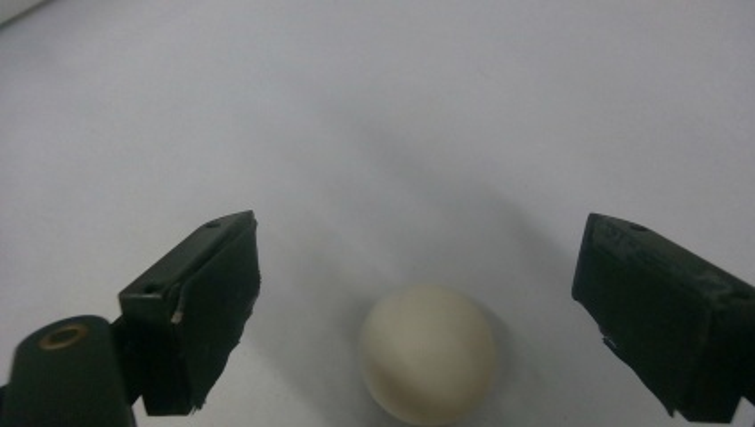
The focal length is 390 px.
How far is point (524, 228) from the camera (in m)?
0.152
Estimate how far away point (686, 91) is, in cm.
17.9
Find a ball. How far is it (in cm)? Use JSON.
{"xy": [428, 362], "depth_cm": 9.9}
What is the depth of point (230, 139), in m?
0.173
